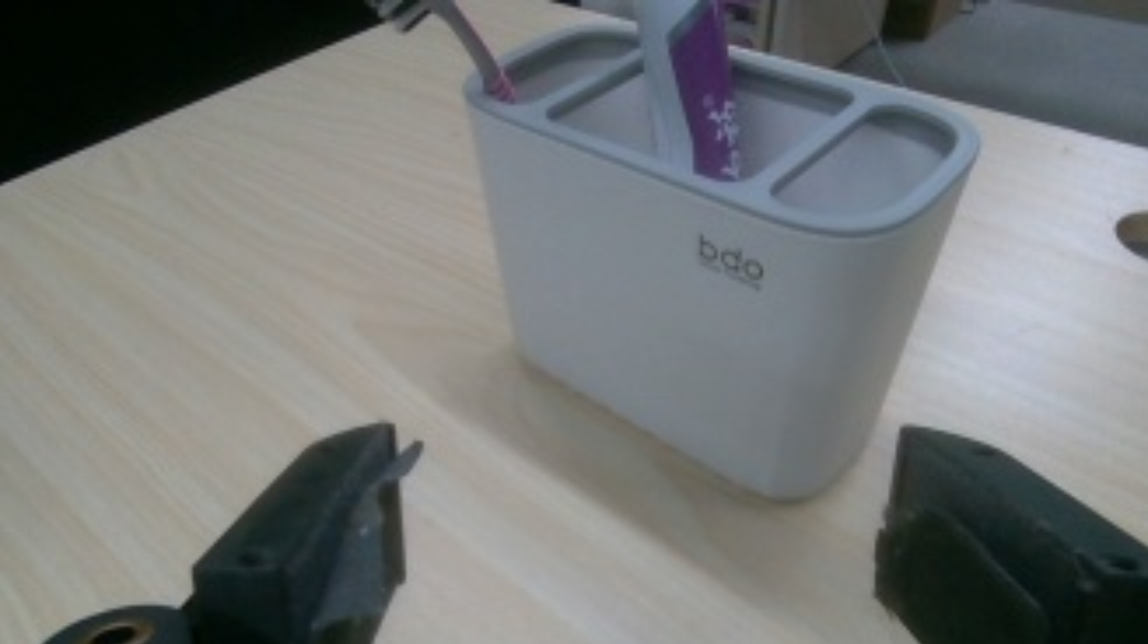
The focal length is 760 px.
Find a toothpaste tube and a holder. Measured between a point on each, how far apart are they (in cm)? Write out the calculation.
Toothpaste tube: at (684, 43), depth ≈ 22.4 cm
Holder: at (715, 295), depth ≈ 20.9 cm
Offset across the image ≈ 7.7 cm
Depth offset = 22.4 - 20.9 = 1.5 cm
Distance = sqrt(offset across the image^2 + depth offset^2) = sqrt(7.7^2 + 1.5^2) = 7.8 cm
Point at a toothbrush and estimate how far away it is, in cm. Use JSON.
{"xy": [488, 68], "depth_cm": 22.7}
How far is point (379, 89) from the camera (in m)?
0.513
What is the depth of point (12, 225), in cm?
41.8
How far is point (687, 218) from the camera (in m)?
0.198
